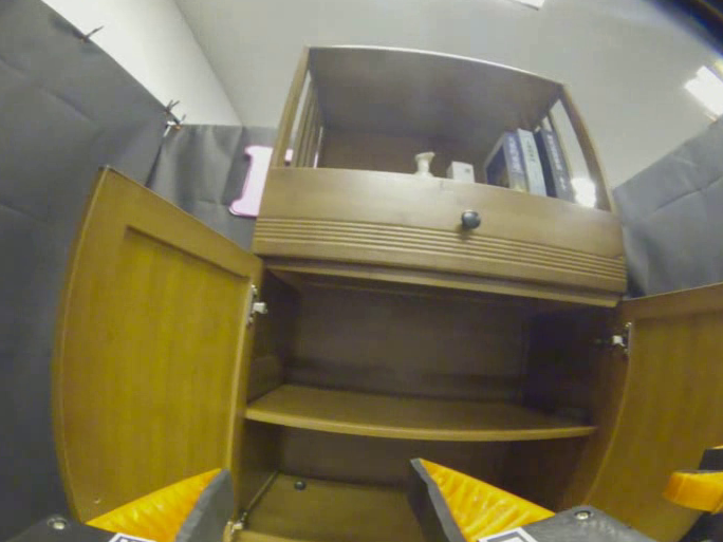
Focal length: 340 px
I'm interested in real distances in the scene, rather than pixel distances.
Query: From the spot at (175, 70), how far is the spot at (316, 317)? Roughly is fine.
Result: 185 cm
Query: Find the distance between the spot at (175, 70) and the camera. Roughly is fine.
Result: 140 cm
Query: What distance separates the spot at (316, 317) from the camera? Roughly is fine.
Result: 77 cm
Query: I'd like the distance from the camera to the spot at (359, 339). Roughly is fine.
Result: 75 cm
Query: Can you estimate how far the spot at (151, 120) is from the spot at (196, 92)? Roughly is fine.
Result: 93 cm
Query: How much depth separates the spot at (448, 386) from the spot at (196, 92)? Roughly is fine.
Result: 92 cm
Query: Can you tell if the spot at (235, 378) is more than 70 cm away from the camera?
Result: no
